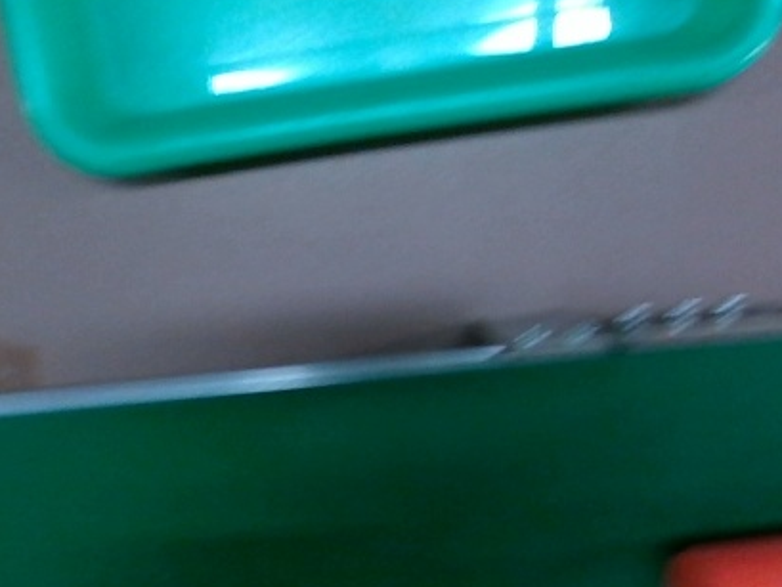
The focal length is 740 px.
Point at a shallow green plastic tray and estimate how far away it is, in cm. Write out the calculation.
Position in the image: (167, 54)
Endpoints: (12, 58), (754, 58)
Size in the image = 754 - 12 = 742 px
Physical size ≈ 24.4 cm
Depth = focal length × physical size / size in the image = 740 × 24.4 / 742 = 24.3 cm
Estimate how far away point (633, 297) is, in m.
0.278
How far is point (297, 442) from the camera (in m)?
0.226
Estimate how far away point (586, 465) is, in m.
0.226
